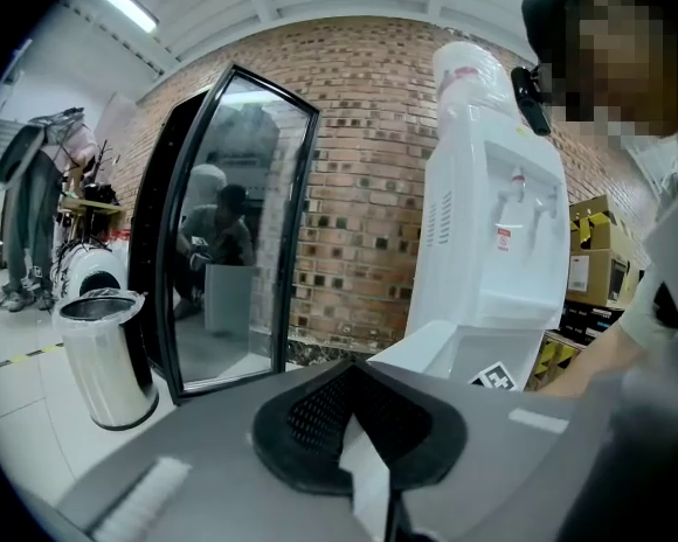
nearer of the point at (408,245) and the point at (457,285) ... the point at (457,285)
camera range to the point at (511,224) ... 25.1 cm
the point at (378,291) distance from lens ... 67.4 cm
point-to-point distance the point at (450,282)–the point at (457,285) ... 2.7 cm
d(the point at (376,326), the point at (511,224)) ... 56.4 cm
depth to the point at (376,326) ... 67.9 cm
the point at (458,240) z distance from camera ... 27.9 cm
